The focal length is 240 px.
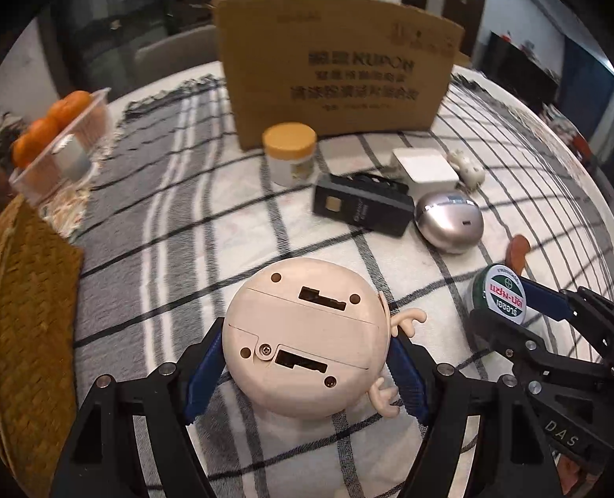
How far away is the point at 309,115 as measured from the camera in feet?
0.651

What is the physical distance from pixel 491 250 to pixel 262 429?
0.711ft

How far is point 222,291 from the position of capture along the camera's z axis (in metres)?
0.146

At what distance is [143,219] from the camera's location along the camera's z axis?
0.177m

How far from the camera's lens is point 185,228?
0.171m

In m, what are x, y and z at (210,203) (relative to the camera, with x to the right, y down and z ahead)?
(-0.078, -0.038, 0.184)

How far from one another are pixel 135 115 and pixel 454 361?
0.540 meters

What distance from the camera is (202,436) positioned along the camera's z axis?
0.098 m

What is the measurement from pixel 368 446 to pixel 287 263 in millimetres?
112

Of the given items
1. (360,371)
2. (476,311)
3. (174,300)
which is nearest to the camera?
(360,371)

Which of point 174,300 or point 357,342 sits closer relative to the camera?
point 357,342

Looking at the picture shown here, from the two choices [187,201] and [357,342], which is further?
[187,201]

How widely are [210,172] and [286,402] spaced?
7.81 inches

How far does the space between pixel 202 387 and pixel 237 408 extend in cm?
5.4

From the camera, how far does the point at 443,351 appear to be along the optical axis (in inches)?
4.94

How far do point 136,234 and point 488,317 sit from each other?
26.0 centimetres

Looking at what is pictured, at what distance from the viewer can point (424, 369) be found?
0.234 feet

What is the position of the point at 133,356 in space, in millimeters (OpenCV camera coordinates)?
(-117, 71, 119)

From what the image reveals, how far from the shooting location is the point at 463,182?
0.200 meters

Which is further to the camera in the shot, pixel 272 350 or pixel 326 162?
pixel 326 162

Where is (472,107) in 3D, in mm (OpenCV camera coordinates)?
(324, -283, 332)

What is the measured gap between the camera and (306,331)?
8.5 cm

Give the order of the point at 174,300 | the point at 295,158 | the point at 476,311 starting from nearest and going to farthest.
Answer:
the point at 476,311 → the point at 174,300 → the point at 295,158
